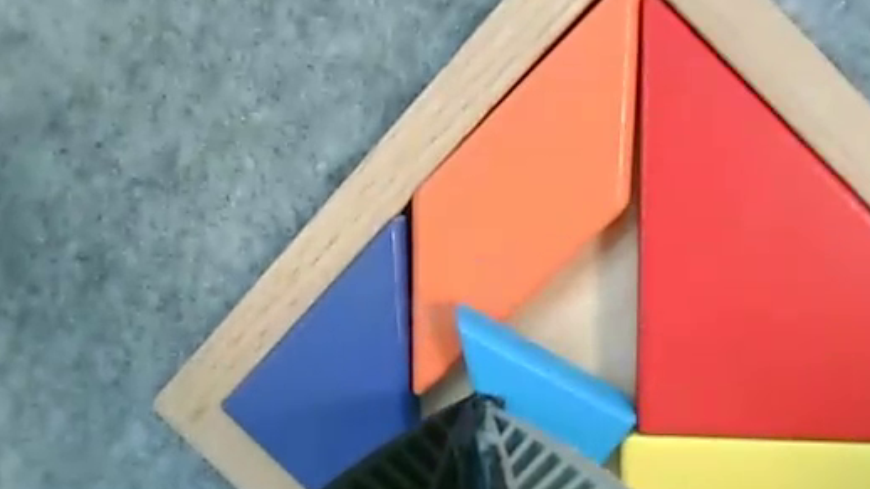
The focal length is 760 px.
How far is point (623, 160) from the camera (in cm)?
11.7
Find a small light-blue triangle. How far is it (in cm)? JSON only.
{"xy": [571, 405], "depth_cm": 12.5}
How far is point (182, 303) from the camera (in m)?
0.143
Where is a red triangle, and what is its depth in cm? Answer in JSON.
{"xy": [795, 321], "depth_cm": 11.8}
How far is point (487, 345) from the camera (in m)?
0.123
